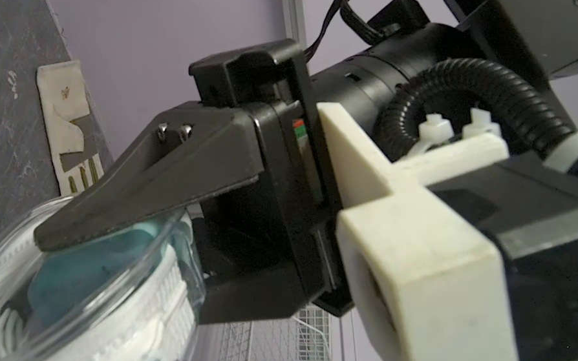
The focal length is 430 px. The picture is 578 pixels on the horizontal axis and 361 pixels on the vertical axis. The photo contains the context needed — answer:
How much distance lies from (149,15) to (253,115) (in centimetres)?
65.1

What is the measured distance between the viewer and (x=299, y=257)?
14.4cm

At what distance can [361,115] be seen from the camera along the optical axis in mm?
170

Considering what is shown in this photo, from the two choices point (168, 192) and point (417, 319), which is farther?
point (168, 192)

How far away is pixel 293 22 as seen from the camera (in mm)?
701

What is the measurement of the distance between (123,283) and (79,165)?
0.658 m

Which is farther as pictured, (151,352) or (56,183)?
(56,183)

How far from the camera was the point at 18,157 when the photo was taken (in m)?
0.540

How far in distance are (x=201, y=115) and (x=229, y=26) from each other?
0.614 m

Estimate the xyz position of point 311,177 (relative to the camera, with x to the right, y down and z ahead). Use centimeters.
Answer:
(0.6, -0.1, 14.6)

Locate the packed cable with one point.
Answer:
(7,329)

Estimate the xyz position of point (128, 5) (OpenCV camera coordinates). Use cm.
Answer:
(-26.6, -27.8, 67.9)

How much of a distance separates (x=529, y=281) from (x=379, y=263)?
0.025 meters

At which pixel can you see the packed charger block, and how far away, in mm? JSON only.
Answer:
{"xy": [75, 290], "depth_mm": 108}

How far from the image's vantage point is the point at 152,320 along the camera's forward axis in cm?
10.7

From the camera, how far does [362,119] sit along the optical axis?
0.170m

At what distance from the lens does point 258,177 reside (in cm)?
13.8

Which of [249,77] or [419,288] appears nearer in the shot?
[419,288]

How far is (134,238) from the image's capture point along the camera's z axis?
0.116 metres
